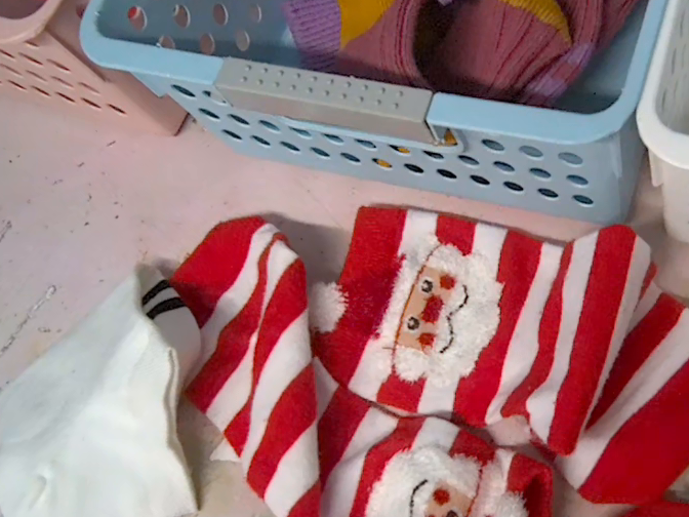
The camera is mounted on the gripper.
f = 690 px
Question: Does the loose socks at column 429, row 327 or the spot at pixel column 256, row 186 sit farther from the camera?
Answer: spot at pixel column 256, row 186

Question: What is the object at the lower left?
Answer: It is a white sock with two black stripes.

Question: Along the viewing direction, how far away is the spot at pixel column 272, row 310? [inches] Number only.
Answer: 12

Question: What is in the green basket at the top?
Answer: The basket at the top is light blue, not green, and it holds pink, purple and yellow knitted items.

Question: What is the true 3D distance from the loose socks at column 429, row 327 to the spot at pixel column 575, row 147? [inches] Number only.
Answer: 4

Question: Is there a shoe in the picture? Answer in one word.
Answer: No

